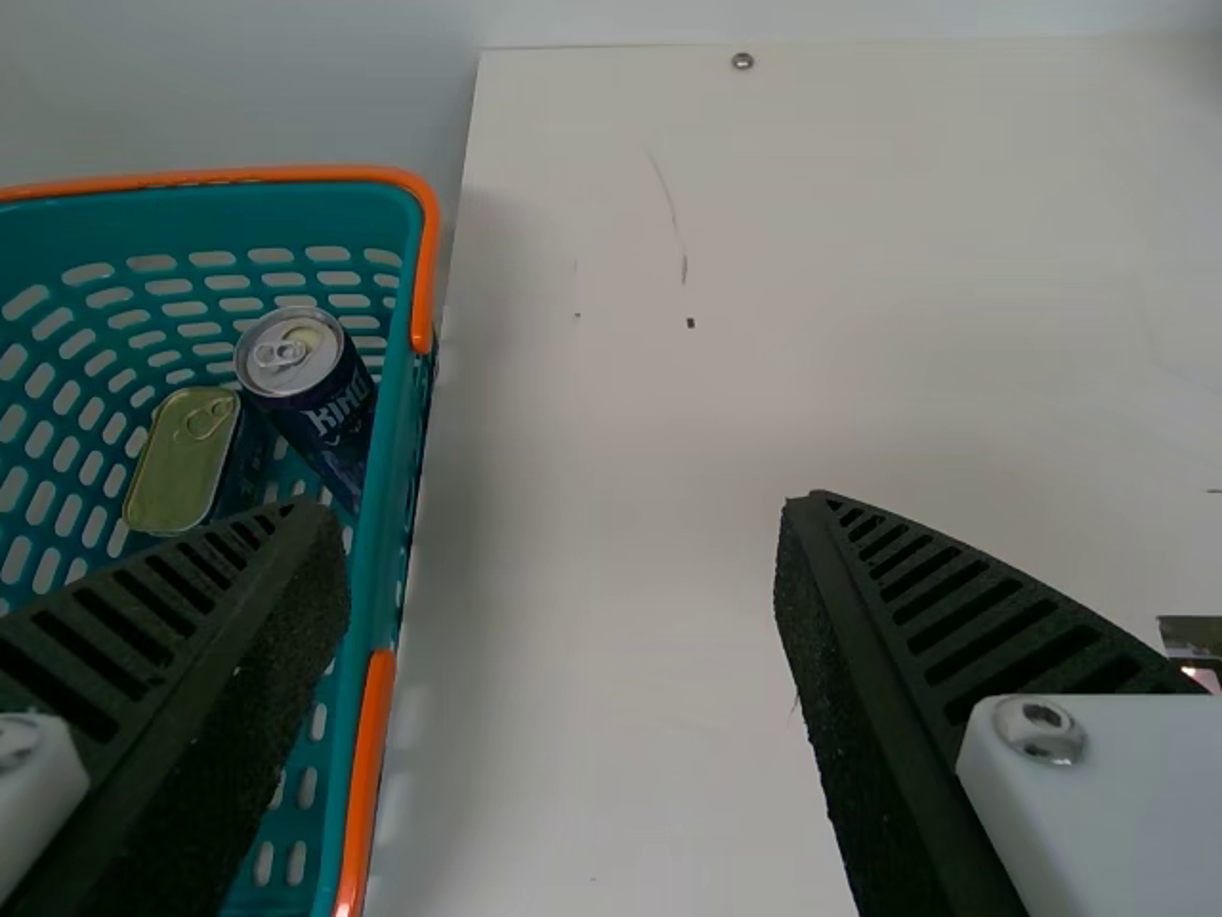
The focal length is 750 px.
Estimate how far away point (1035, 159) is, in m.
0.43
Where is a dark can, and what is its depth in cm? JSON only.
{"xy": [298, 367], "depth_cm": 36.3}
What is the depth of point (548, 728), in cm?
29.6
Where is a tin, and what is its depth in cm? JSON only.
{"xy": [205, 449], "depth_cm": 46.5}
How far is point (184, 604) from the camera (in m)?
0.09
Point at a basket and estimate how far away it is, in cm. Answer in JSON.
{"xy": [134, 277], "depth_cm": 42.9}
